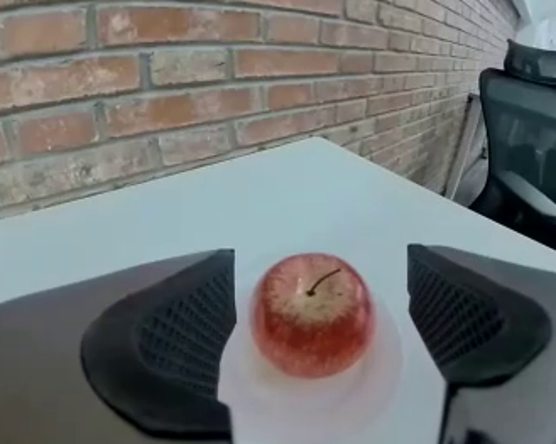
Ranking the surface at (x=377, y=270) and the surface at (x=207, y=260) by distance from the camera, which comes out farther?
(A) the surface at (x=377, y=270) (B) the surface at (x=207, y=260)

(A)

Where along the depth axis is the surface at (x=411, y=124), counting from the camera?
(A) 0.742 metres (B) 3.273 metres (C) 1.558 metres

(A)

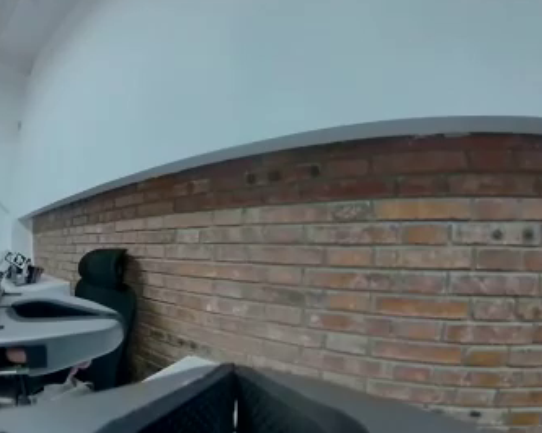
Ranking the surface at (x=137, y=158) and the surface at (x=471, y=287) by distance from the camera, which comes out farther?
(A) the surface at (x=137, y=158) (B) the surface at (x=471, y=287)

(A)

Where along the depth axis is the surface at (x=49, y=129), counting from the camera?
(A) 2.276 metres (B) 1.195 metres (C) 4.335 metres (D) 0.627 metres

(B)

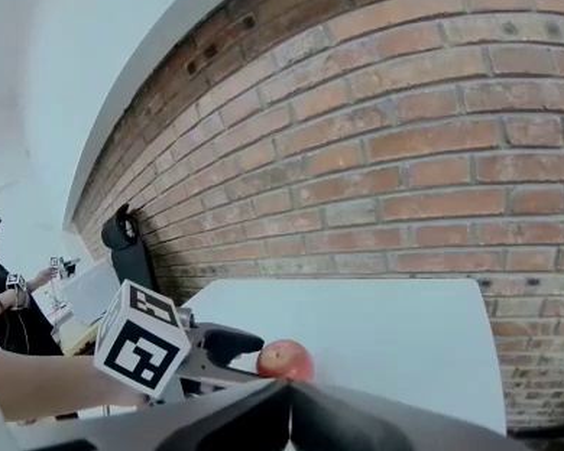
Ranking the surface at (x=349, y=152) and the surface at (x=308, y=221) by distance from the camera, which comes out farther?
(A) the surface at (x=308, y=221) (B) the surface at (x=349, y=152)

(A)

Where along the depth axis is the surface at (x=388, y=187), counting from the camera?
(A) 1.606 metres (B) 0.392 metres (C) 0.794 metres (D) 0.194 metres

(B)

